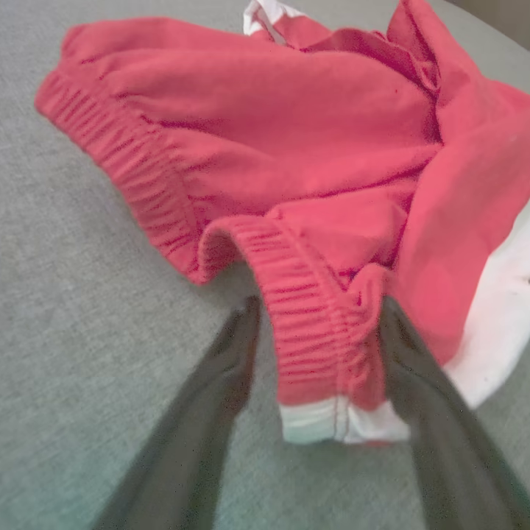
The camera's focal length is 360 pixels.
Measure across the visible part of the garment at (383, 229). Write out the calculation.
Physical size ≈ 17.5 cm
Edges: (237, 35), (499, 383)
Size in pixels = √((499 - 237)² + (383 - 35)²) = 436 px
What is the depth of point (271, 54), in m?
0.149
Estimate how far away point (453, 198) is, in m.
0.152
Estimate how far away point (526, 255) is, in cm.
16.0
